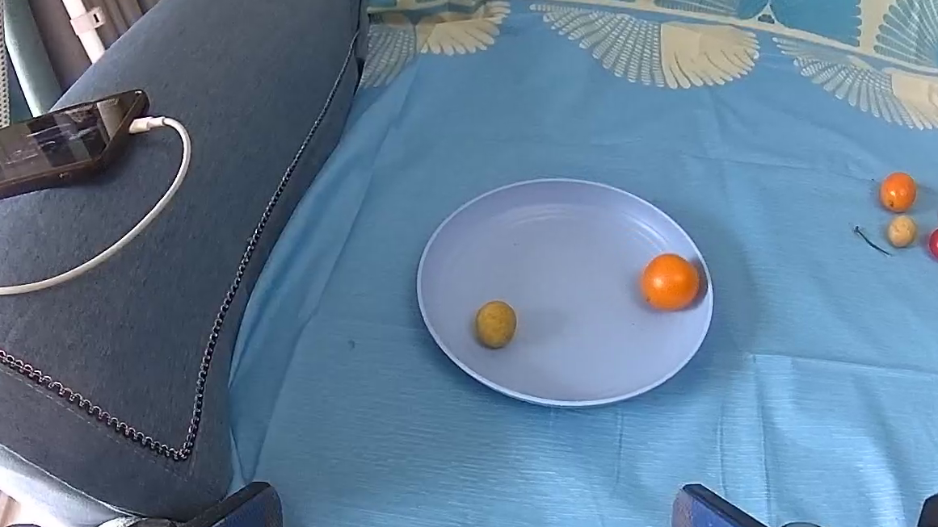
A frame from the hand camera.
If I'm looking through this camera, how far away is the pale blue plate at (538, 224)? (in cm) 44.7 centimeters
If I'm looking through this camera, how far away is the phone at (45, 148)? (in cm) 29.5 centimeters
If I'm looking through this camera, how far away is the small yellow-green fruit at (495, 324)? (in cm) 38.0 centimeters
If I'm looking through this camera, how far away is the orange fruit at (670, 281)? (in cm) 38.2 centimeters
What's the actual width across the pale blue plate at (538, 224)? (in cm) 20.0 centimeters
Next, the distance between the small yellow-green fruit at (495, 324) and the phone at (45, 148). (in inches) 12.6 inches
